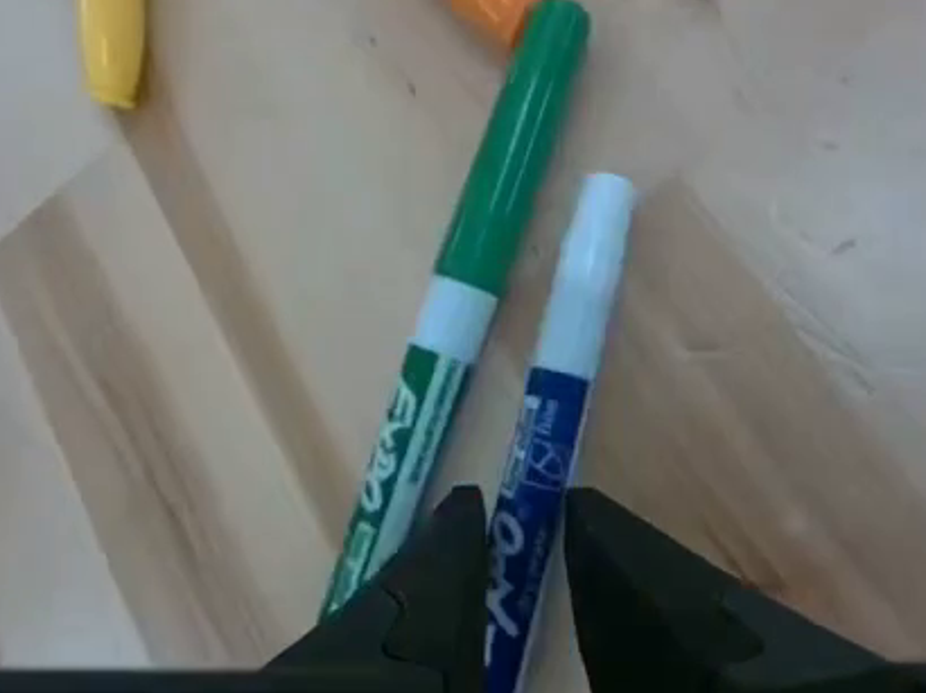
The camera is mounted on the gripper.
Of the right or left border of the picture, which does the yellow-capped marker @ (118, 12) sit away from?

right

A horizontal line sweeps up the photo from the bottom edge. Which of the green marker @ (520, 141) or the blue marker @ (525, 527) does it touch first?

the blue marker

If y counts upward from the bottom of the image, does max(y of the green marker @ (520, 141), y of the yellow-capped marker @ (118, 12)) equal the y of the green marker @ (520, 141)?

no

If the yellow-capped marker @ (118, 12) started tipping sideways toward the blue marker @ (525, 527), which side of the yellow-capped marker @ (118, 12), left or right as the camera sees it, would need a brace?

right

